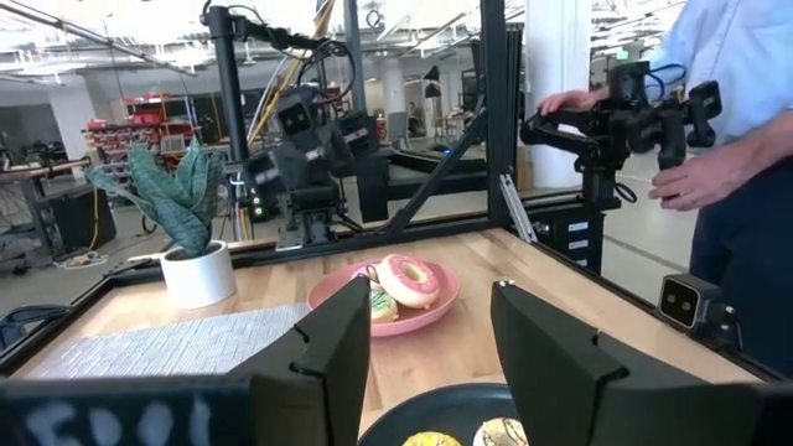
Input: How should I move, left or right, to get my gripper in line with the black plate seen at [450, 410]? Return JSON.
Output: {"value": "right"}
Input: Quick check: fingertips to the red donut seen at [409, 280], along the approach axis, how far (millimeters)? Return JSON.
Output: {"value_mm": 350}
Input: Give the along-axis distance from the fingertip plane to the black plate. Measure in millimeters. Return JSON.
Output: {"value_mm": 159}
